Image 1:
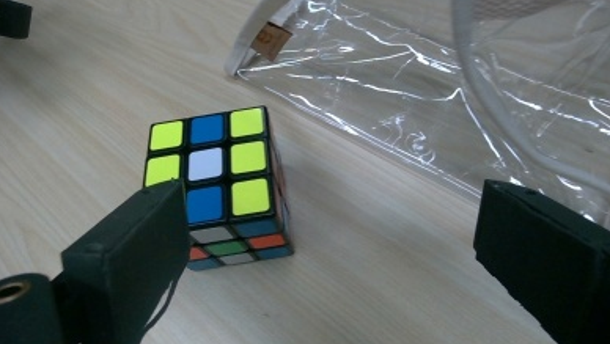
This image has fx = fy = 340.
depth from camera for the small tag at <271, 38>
About 221 mm.
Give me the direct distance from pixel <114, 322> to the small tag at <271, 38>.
About 197 mm.
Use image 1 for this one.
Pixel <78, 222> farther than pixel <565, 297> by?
About 130 mm.
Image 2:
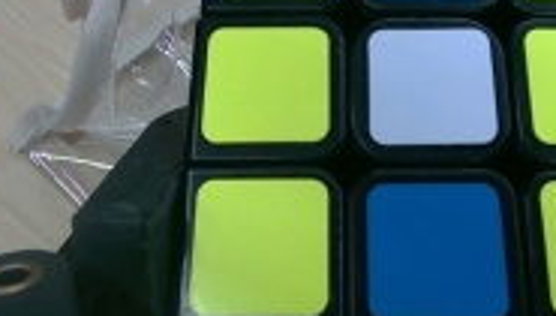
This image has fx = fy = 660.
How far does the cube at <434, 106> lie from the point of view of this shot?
About 78 mm.
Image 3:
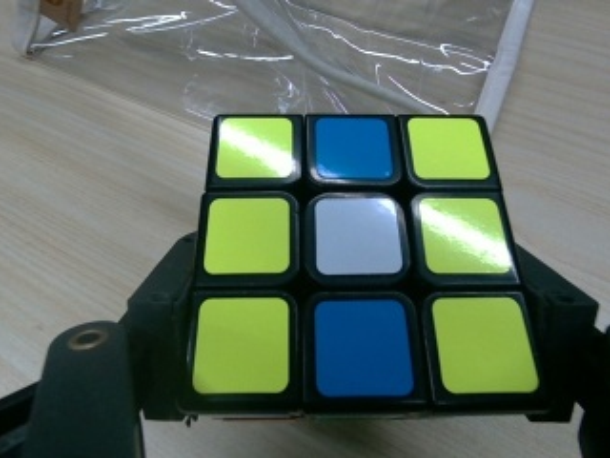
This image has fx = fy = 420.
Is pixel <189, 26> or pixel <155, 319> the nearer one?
Pixel <155, 319>.
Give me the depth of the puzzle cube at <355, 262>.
About 64 mm.
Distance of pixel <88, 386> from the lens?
About 53 mm.
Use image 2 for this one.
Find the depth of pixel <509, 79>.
About 79 mm.
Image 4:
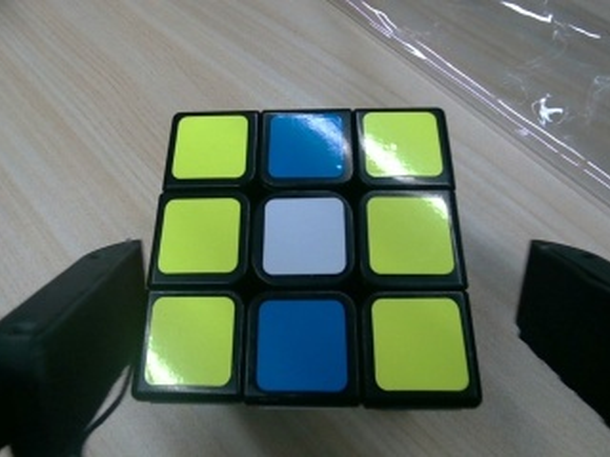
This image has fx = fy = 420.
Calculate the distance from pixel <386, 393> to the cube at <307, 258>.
About 25 mm.
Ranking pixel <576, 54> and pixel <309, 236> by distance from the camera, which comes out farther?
Pixel <576, 54>.
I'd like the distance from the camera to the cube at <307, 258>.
About 73 mm.
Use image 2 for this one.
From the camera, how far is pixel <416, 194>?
About 75 mm.
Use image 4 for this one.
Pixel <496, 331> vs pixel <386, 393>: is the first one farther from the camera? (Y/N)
Y.
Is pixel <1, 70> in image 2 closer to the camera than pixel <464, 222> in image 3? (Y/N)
N.
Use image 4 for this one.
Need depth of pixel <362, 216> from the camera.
About 75 mm.
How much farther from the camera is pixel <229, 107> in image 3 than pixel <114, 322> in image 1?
143 mm.
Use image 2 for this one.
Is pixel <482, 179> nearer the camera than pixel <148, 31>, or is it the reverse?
Pixel <482, 179>.
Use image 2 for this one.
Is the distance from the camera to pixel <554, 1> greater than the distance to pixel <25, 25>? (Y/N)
N.
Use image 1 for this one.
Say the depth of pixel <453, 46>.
About 242 mm.
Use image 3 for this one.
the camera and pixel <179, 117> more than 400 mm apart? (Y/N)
N.
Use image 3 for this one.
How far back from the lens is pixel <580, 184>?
About 175 mm.
